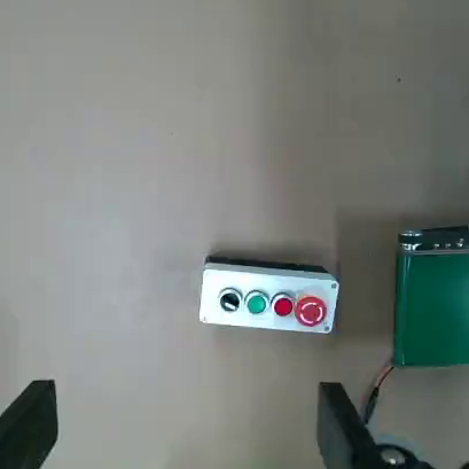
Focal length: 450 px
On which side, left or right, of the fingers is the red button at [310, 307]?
Going by the photo, right.
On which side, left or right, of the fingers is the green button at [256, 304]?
Going by the photo, right.
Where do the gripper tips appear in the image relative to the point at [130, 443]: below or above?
The gripper tips appear above the point at [130, 443] in the image.
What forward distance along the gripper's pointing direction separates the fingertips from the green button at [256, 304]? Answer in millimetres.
The green button at [256, 304]: 389 millimetres.
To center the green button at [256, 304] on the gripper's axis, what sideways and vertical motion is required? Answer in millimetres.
It's 54 millimetres to the right and 72 millimetres down in the gripper's frame.
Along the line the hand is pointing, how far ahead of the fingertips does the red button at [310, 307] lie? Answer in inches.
The red button at [310, 307]: 15.1 inches.
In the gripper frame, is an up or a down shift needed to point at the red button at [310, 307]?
In gripper coordinates, pointing straight at the red button at [310, 307] requires the gripper to move down.
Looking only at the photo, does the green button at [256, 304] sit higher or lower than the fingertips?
In the photo, the green button at [256, 304] appears higher than the fingertips.
